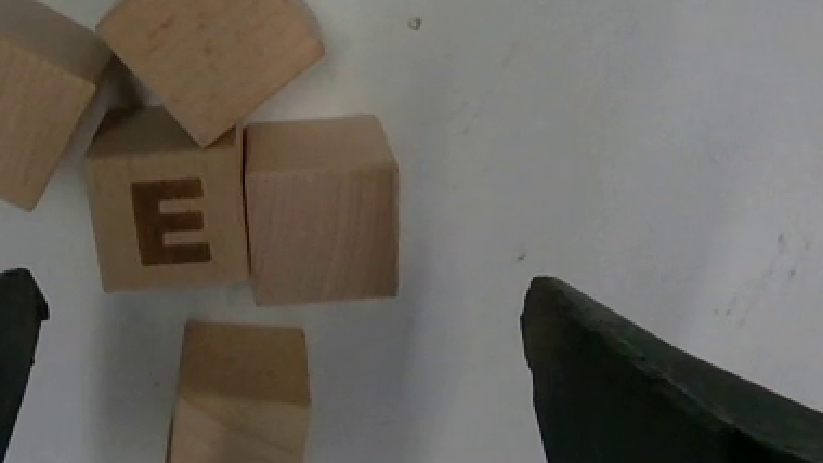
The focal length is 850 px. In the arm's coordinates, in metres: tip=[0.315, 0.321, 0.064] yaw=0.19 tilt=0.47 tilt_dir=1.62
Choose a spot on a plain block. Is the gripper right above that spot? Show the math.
Plain block: at (321, 178)
Where the gripper would land: (274, 238)
Gap right in the picture ~ 0.009 m
Gap up in the picture ~ 0.011 m
Picture right, in the arm's axes = (cos(yaw), sin(yaw)) = (cos(0.19), sin(0.19)) = (0.982, 0.189)
Picture up, in the arm's axes = (-sin(yaw), cos(yaw)) = (-0.189, 0.982)
Move = gap right * picture right + gap up * picture up = 0.009 * (0.982, 0.189) + 0.011 * (-0.189, 0.982) = (0.007, 0.013) m
Goal = tip + move = (0.315, 0.321) + (0.007, 0.013) = (0.322, 0.334) m
Distance to move = sqrt(0.007**2 + 0.013**2) = 0.015 m
Lined up (within 0.02 m)? 0.015 < 0.02, so yes
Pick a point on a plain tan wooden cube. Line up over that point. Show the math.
Plain tan wooden cube: at (9, 72)
Where the gripper would land: (274, 238)
Gap right in the picture ~ -0.046 m
Gap up in the picture ~ 0.034 m
Picture right, in the arm's axes = (cos(yaw), sin(yaw)) = (cos(0.19), sin(0.19)) = (0.982, 0.189)
Picture up, in the arm's axes = (-sin(yaw), cos(yaw)) = (-0.189, 0.982)
Move = gap right * picture right + gap up * picture up = -0.046 * (0.982, 0.189) + 0.034 * (-0.189, 0.982) = (-0.052, 0.025) m
Goal = tip + move = (0.315, 0.321) + (-0.052, 0.025) = (0.263, 0.346) m
Distance to move = sqrt((-0.052)**2 + 0.025**2) = 0.058 m
Already lined up (within 0.02 m)? 0.058 >= 0.02, so no
